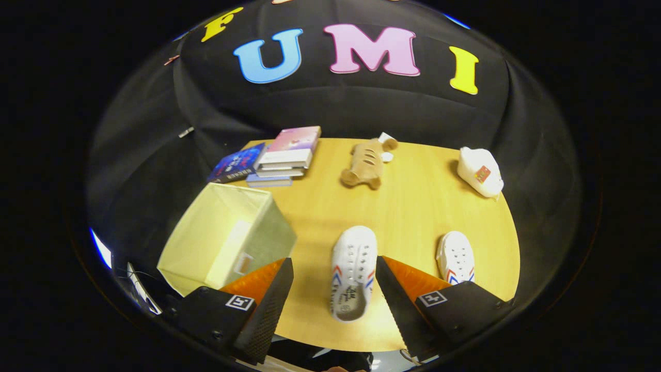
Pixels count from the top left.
[request] The wooden table at pixel (412, 206) and the dark blue book at pixel (237, 163): distance, in metres?
[reply] approximately 0.624 m
[request] Estimate the distance from the camera to the brown plush toy at pixel (366, 163). (Unit: metres)
[reply] approximately 0.472 m
[request] How far does the dark blue book at pixel (237, 163) lie from the point of view of this shot, in metres?
[reply] approximately 0.567 m
[request] Depth of the surface at (389, 144) from the viewer, in metres?
[reply] approximately 0.528 m
